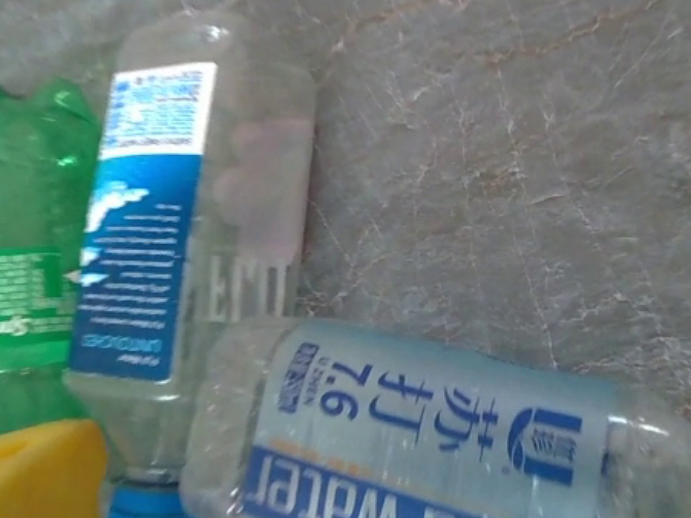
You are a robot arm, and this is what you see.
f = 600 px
Operator: Would taping a card over the right half of the image leave the green bottle at x=6, y=161 mostly uncovered?
Robot: yes
Operator: Splitting the image with a vertical line between the green bottle at x=6, y=161 and the blue-labelled bottle at x=193, y=235, is the green bottle at x=6, y=161 in the left or right part?
Robot: left
Operator: Scanning the camera image from right to left, does the blue-labelled bottle at x=193, y=235 show up later than the gripper?
Robot: yes
